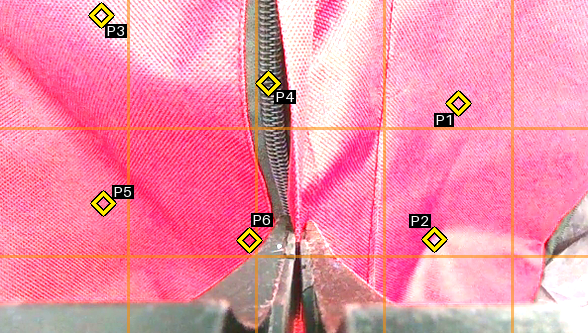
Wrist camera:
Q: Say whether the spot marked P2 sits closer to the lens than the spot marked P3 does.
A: no
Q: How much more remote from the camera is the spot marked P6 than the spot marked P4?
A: By about 3.4 cm.
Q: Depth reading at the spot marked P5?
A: Looks like 17.7 cm.
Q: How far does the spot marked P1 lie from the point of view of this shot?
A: Around 19.8 cm.
